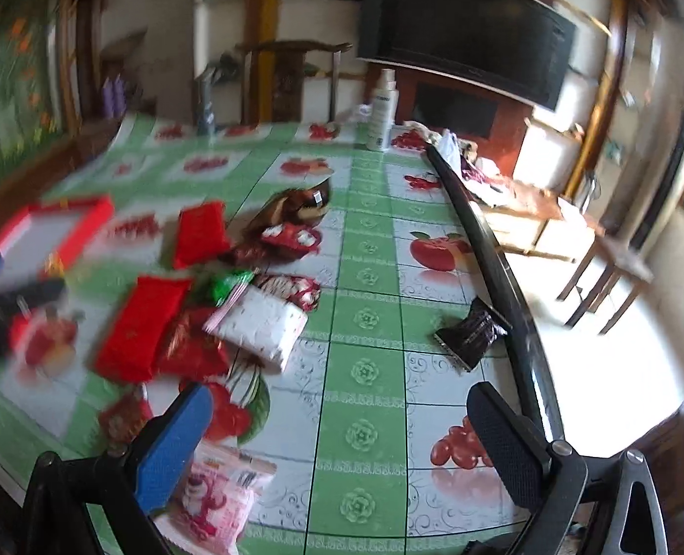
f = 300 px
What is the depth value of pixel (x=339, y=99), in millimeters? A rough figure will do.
1479 mm.
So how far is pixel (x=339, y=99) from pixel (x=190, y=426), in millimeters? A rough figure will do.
1738 mm.
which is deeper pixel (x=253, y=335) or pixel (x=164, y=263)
Pixel (x=164, y=263).
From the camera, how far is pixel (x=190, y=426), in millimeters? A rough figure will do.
83 mm.
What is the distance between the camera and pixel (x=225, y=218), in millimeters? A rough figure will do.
351 mm.
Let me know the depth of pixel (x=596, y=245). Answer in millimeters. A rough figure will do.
1162 mm.
